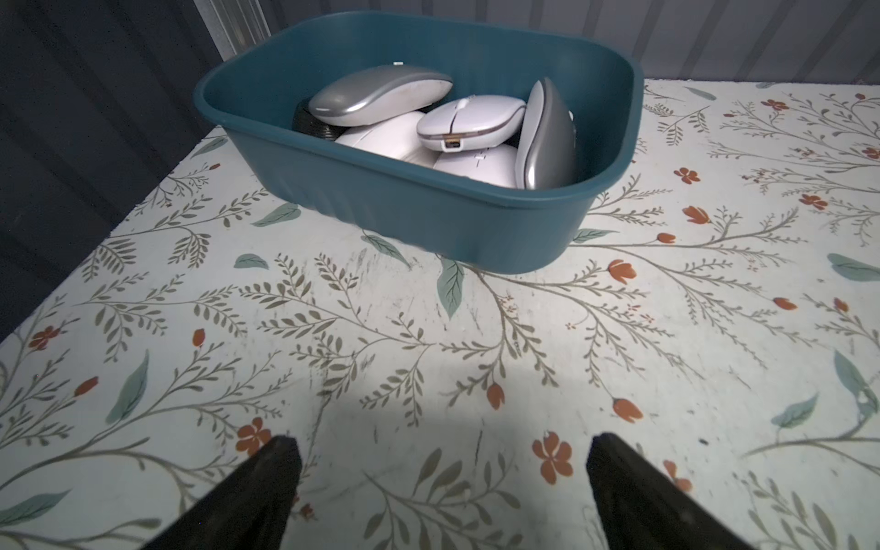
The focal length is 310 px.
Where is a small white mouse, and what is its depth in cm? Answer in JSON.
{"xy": [475, 123], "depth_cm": 16.7}
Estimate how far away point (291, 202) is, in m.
0.218
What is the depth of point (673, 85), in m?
0.293
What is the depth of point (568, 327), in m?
0.159
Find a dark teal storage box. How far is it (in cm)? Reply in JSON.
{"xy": [505, 230], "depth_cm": 14.1}
